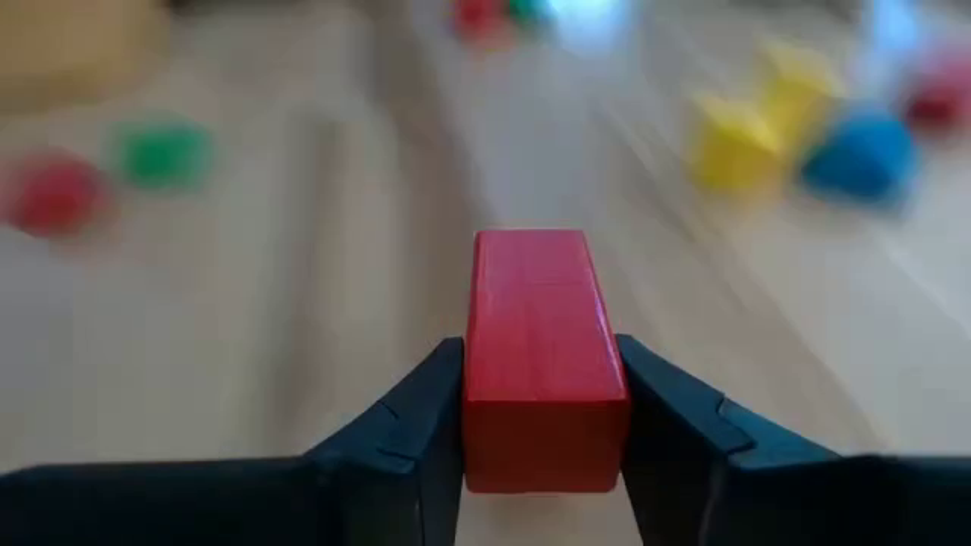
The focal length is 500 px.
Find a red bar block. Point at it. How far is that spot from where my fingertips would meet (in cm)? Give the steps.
Where the fingertips would meet: pixel (543, 358), depth ≈ 10.9 cm
Red bar block: pixel (543, 399), depth ≈ 8.0 cm
Forward = object depth − fingertip depth = 8.0 − 10.9 = -2.9 cm
Right of the fingertips ≈ -0.3 cm
Down from the fingertips ≈ 0.2 cm
Straight-line distance = √(forward² + right² + down²) = √((-2.9)² + (-0.3)² + 0.2²) = 2.9 cm
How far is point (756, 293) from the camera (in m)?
0.164
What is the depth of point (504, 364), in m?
0.087
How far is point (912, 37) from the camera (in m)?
0.260
